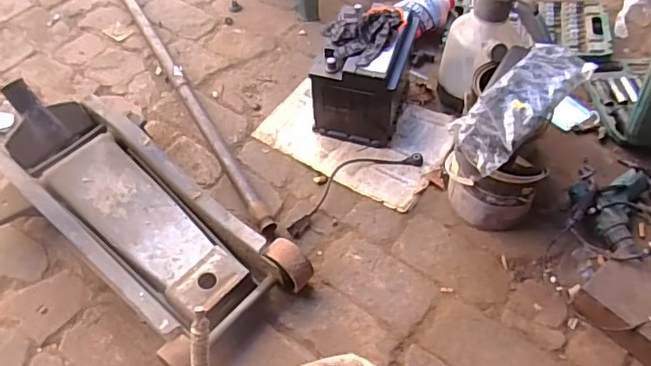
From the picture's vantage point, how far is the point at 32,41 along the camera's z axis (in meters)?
1.34

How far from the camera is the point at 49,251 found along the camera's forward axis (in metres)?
0.98

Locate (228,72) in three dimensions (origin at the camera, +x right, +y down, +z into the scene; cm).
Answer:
(-22.4, -25.5, 125.7)

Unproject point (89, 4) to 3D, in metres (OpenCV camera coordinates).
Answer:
(-0.613, -0.465, 1.423)

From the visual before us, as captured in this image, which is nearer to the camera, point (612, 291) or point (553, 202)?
point (612, 291)

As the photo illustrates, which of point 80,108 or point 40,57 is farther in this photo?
point 40,57

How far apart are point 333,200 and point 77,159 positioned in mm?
455

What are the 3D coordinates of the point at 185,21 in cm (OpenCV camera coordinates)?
(-34.7, -40.2, 135.8)

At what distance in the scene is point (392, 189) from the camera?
3.433ft

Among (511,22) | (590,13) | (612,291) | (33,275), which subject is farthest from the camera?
(590,13)

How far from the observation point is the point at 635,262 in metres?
0.87

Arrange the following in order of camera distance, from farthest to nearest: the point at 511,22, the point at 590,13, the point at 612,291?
the point at 590,13
the point at 511,22
the point at 612,291

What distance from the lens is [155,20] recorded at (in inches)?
53.65

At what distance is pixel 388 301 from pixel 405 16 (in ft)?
1.76

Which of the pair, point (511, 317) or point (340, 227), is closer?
point (511, 317)

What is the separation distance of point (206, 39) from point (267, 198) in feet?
1.63

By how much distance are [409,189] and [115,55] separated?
773 mm

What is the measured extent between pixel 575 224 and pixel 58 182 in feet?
2.89

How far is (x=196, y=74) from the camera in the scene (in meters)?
1.25

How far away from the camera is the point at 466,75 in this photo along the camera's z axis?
111.8cm

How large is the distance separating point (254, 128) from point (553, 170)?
0.61 m

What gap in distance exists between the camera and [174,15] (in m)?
1.37

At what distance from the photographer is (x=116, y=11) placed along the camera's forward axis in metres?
1.39
